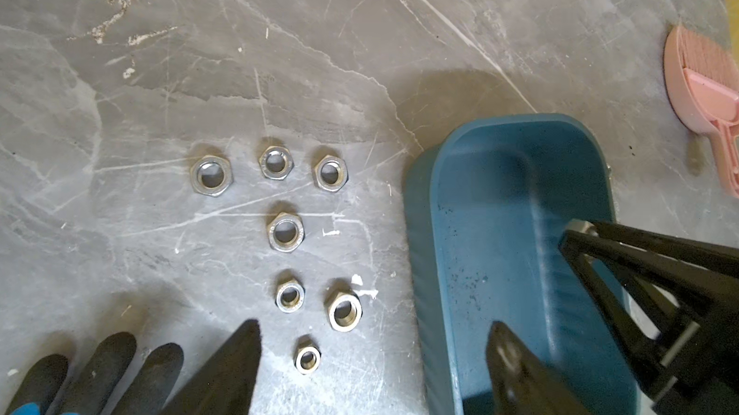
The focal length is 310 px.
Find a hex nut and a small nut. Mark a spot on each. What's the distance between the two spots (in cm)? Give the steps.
Hex nut: pixel (343, 308), depth ≈ 23.2 cm
Small nut: pixel (277, 164), depth ≈ 22.4 cm
Difference across the image ≈ 11.0 cm
Depth difference = 23.2 − 22.4 = 0.8 cm
Total distance = √(difference across the image² + depth difference²) = √(11.0² + 0.8²) = 11.0 cm
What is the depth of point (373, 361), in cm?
23.7
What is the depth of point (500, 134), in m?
0.252
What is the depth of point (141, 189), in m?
0.195
